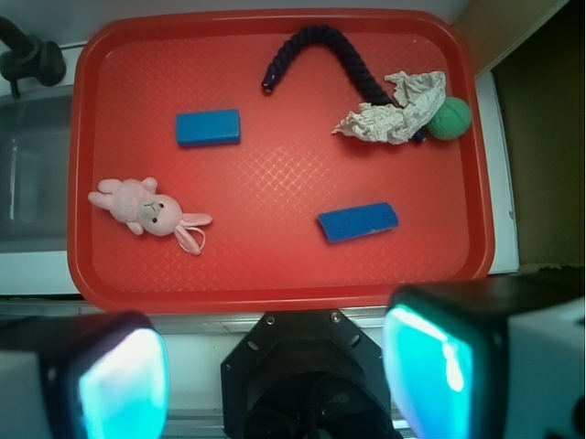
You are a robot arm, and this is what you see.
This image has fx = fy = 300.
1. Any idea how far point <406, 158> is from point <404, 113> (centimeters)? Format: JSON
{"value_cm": 4.6}
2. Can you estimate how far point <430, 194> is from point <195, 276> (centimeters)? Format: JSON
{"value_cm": 25.0}
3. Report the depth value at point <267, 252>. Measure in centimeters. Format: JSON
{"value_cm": 29.5}
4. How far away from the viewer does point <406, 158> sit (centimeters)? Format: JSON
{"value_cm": 31.0}
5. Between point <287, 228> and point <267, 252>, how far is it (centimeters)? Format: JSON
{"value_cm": 3.1}
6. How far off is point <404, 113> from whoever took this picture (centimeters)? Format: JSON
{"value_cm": 29.0}
